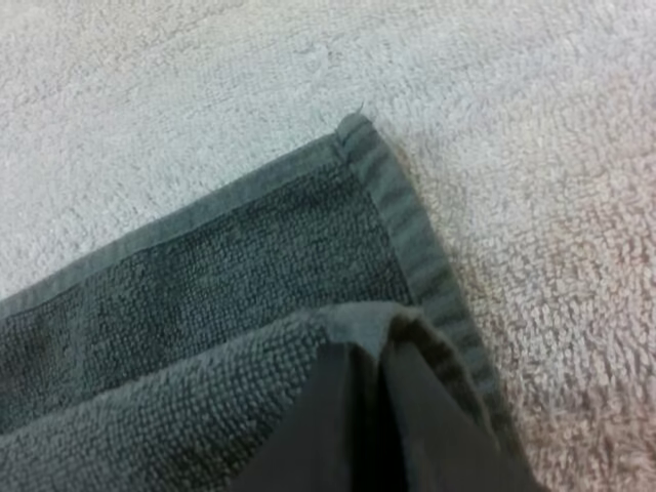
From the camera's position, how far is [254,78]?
205mm

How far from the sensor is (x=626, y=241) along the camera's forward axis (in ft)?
0.51

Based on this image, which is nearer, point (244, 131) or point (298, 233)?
point (298, 233)

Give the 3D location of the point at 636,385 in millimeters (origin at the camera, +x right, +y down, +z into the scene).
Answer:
(70, 30, 147)

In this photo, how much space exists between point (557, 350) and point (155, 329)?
10.0 centimetres

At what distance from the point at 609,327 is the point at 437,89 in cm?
8.0

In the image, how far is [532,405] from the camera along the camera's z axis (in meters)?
0.15

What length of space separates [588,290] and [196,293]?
97 millimetres

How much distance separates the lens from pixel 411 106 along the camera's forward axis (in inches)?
7.20

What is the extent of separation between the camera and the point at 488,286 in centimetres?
16.4

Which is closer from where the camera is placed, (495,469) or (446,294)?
(495,469)

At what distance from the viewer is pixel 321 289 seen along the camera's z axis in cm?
14.2

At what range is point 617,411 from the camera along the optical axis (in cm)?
14.7

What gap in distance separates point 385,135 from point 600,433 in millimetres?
97

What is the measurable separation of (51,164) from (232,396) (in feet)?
0.52

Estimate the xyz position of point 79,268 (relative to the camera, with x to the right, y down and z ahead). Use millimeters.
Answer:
(-77, 4, 188)

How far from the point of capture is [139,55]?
22.5cm

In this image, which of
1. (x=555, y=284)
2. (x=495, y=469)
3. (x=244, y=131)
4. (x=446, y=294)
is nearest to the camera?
(x=495, y=469)

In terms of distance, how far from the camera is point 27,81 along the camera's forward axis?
0.24 m

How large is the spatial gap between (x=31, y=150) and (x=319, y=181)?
14.0cm

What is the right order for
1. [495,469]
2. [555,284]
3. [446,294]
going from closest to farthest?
[495,469]
[446,294]
[555,284]

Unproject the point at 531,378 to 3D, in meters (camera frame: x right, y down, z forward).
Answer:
(0.048, 0.030, 0.155)

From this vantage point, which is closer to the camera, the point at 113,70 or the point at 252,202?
the point at 252,202
